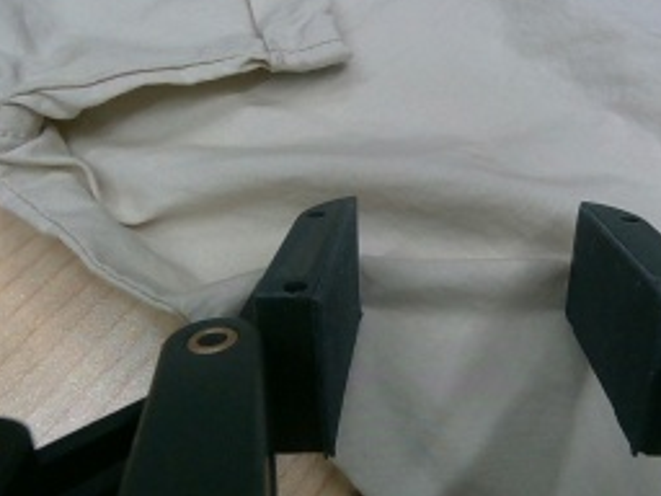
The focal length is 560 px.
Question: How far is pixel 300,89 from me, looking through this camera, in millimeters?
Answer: The depth is 136 millimeters.

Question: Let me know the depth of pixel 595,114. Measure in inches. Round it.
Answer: Close to 5 inches.

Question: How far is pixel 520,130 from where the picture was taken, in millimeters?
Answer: Its depth is about 125 millimeters.

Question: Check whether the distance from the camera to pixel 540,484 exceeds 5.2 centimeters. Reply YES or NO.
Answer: YES.

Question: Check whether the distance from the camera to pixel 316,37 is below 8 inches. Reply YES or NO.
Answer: YES.

